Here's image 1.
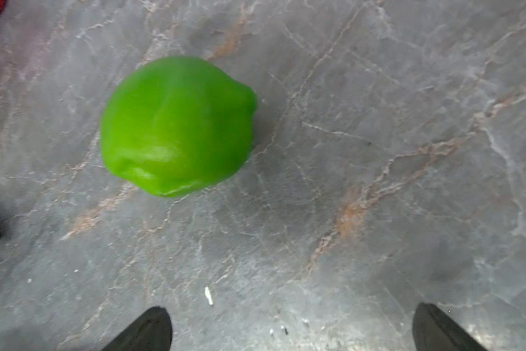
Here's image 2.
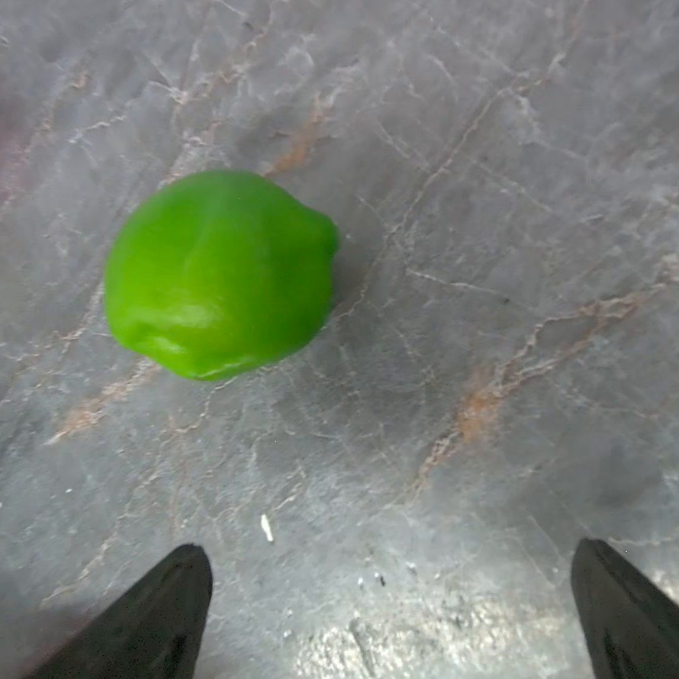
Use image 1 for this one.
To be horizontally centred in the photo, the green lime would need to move right.
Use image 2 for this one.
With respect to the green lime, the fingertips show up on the right side of the frame.
